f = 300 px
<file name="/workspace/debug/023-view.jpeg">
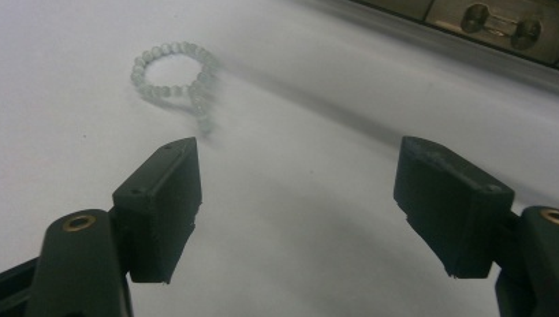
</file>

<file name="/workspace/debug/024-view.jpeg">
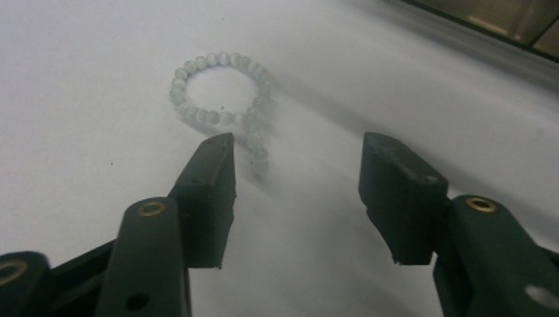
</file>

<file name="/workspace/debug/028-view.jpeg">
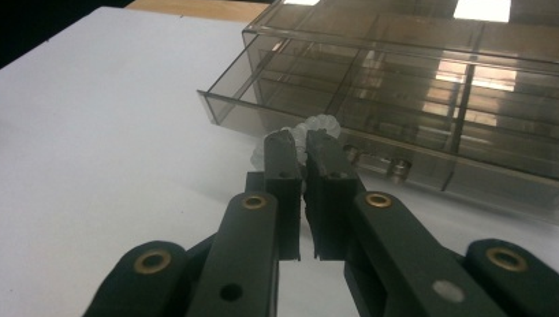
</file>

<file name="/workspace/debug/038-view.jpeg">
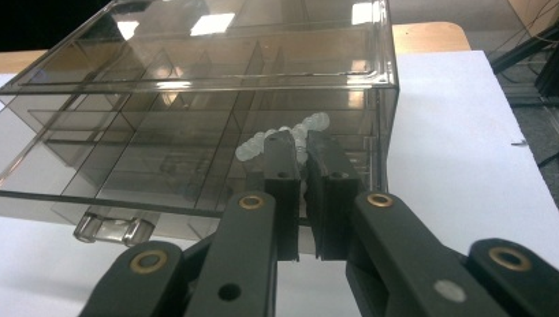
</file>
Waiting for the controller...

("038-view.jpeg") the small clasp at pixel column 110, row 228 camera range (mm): 126
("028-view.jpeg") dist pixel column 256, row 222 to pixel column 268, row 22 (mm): 190
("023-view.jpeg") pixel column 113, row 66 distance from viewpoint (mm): 170
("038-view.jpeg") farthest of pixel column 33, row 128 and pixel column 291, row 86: pixel column 33, row 128
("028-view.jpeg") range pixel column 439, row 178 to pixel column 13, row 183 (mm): 376
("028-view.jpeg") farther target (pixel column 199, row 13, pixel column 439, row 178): pixel column 199, row 13
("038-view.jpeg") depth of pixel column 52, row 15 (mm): 1201
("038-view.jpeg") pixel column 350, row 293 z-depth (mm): 176
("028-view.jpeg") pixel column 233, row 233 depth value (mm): 65
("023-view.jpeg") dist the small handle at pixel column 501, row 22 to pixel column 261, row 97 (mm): 133
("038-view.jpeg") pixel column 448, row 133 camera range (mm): 242
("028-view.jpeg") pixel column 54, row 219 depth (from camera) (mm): 260
